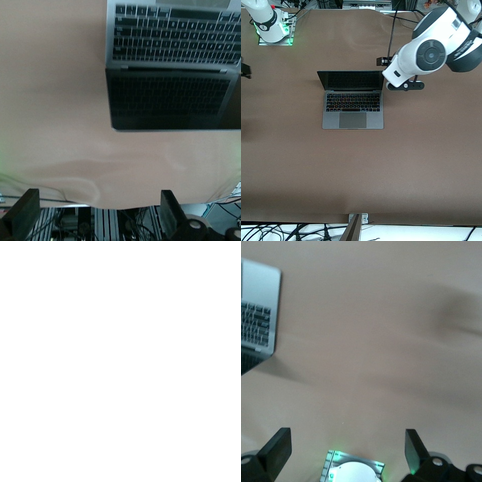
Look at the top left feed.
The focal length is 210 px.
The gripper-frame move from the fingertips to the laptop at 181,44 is 14.4 centimetres to the right, 18.2 centimetres up and 26.3 centimetres forward.
